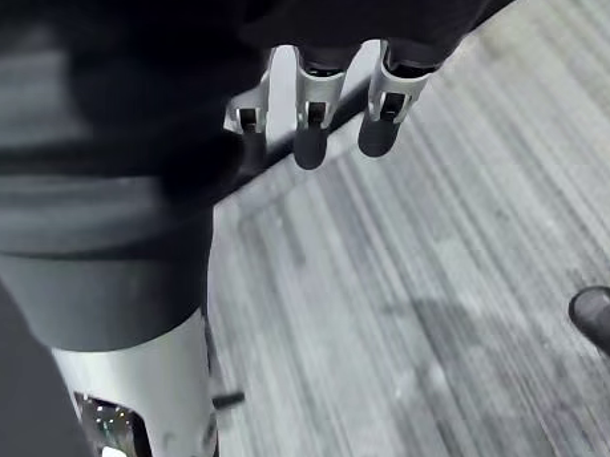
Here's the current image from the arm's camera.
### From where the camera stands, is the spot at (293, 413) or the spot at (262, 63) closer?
the spot at (262, 63)

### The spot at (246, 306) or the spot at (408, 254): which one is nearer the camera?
the spot at (408, 254)

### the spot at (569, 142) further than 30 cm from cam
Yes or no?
yes

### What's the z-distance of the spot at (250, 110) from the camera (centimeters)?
13.2 cm

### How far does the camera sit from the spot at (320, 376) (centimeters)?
69.4 cm

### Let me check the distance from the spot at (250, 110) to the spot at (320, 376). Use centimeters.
63.6 cm

